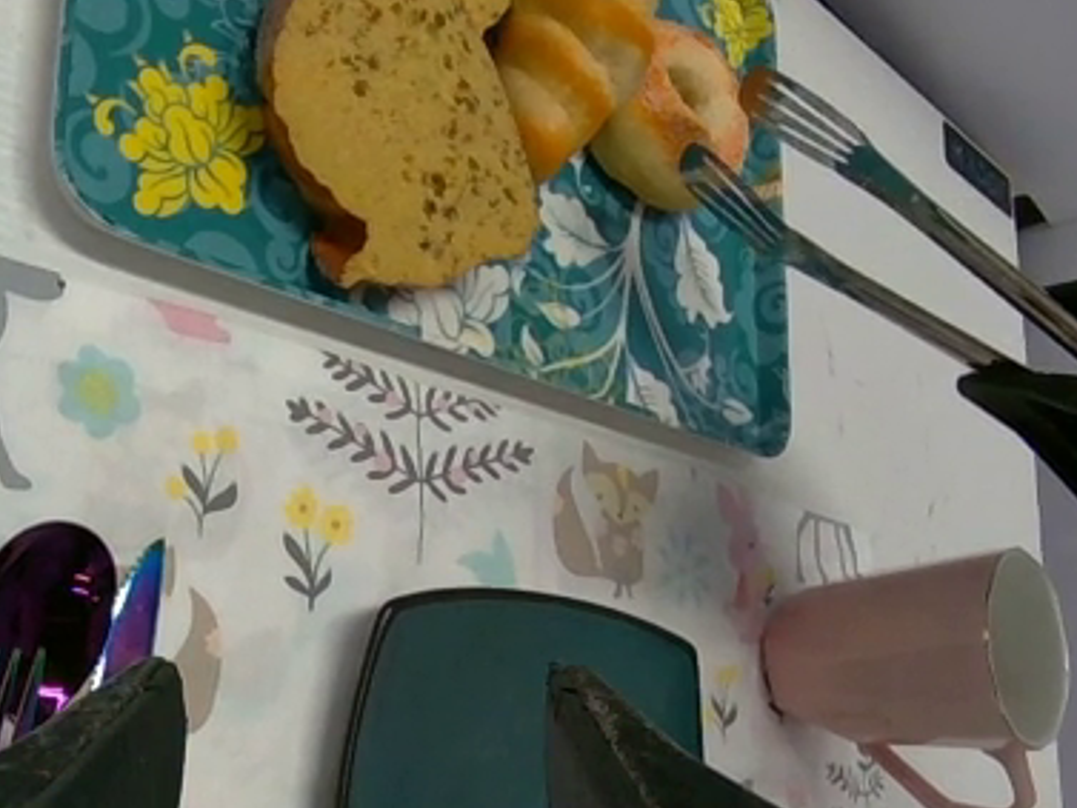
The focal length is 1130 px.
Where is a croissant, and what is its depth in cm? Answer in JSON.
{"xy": [572, 52], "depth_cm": 42.1}
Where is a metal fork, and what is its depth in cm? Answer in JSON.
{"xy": [7, 686], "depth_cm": 28.6}
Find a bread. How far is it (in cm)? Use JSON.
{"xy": [387, 121], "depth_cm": 36.9}
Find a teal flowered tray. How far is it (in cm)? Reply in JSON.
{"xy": [635, 309], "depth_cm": 49.8}
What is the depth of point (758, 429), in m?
0.548
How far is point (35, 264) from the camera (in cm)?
32.2
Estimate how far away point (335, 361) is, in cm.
38.7
